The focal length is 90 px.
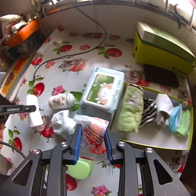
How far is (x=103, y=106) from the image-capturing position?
197mm

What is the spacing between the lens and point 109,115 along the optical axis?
0.653ft

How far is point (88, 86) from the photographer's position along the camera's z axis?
22.7cm

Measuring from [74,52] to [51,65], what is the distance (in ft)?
0.39

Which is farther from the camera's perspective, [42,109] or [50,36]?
[50,36]

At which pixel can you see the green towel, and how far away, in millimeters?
(131, 108), 197 millimeters

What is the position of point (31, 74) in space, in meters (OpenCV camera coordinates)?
(-0.325, -0.121, 0.358)

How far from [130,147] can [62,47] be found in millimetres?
516

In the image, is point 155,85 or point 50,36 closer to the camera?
point 155,85

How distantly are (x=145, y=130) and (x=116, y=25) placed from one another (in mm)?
472

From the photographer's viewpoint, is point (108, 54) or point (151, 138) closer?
point (151, 138)

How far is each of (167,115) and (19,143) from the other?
508 mm

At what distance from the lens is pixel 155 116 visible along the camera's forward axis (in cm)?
20.0

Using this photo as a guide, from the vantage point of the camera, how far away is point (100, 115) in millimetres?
207

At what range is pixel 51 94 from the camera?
12.01 inches

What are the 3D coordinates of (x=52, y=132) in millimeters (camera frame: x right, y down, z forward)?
(-140, 106, 248)

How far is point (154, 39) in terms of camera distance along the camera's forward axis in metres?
0.21

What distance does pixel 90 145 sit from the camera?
108 mm
